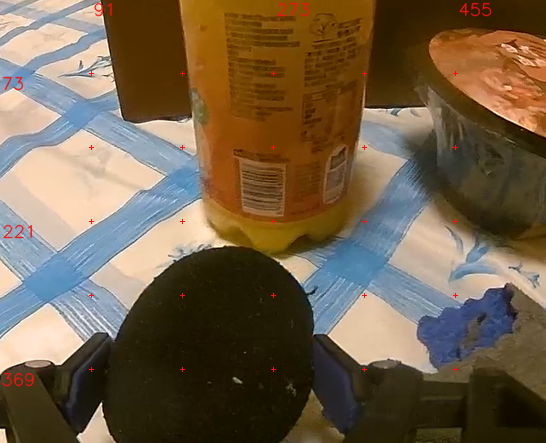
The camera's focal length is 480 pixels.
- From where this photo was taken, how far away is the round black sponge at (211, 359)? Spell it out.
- one hundred twenty-four millimetres
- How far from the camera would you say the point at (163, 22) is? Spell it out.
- two hundred seventy-four millimetres
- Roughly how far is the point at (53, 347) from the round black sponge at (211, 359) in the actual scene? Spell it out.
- one hundred fourteen millimetres
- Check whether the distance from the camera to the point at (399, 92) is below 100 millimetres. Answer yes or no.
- no
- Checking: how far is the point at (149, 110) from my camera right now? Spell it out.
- three hundred twenty-two millimetres
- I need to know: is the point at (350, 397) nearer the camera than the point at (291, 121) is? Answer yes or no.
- yes
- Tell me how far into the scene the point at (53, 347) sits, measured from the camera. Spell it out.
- one hundred ninety-eight millimetres
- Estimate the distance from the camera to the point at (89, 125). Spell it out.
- three hundred twenty-one millimetres
